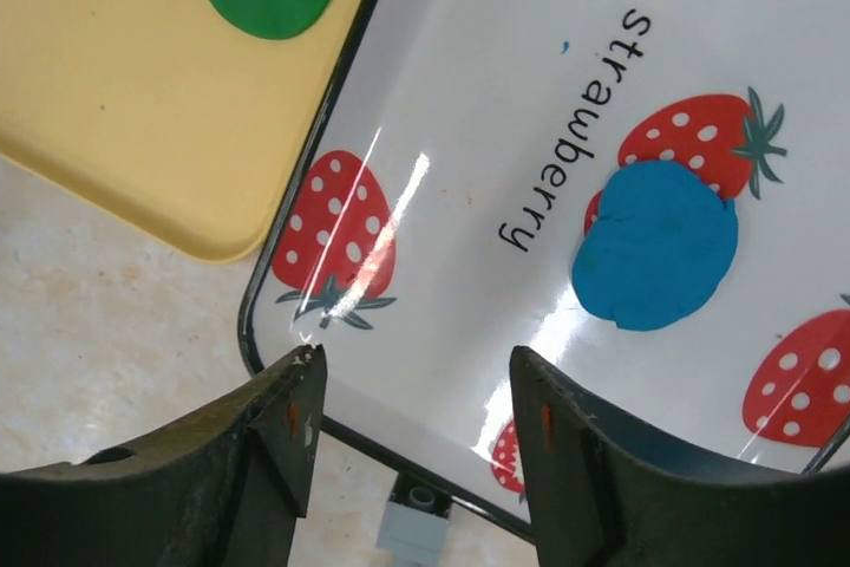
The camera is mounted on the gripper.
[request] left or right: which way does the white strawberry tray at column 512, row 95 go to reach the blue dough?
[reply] Right.
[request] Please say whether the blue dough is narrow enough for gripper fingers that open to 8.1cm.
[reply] Yes.
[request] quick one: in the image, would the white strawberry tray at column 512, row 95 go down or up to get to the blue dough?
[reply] Down.
